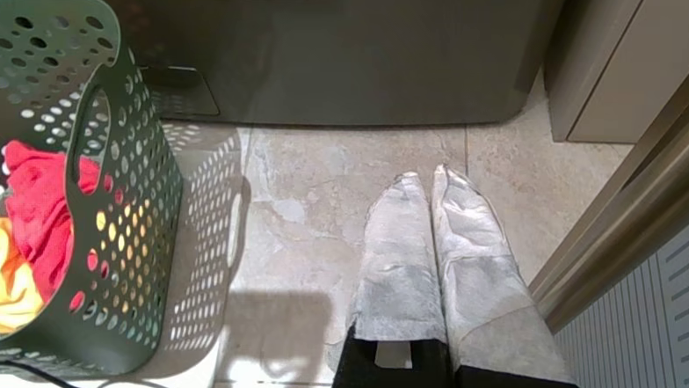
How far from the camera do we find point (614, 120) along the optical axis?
0.77 m

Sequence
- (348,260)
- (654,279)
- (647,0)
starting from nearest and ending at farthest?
(654,279)
(647,0)
(348,260)

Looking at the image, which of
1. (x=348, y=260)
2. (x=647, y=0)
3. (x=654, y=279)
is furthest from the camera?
(x=348, y=260)

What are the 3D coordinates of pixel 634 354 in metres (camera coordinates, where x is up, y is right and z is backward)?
(-0.105, 0.190, -0.353)

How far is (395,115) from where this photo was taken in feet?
2.76

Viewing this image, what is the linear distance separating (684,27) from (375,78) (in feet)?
1.23

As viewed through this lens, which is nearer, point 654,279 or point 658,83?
point 654,279

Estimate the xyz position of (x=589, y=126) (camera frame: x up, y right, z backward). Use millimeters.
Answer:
(97, 352, -790)

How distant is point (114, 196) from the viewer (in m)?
0.59

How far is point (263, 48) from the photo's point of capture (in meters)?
0.73

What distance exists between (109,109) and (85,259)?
5.79 inches

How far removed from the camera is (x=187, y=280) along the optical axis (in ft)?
2.55

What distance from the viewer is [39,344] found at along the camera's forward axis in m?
0.51

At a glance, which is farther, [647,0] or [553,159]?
[553,159]

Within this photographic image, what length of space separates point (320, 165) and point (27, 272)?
0.39 m

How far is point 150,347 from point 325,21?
0.45 m

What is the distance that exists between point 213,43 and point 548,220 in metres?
0.50

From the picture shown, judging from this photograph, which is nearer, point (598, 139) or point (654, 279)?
point (654, 279)

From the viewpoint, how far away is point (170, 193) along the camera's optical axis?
0.77 m

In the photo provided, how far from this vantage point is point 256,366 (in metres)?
0.72

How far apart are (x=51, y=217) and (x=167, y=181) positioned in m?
0.14

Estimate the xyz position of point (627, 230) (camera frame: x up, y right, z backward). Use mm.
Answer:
(-23, 179, -343)

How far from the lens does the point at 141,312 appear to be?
2.223 ft
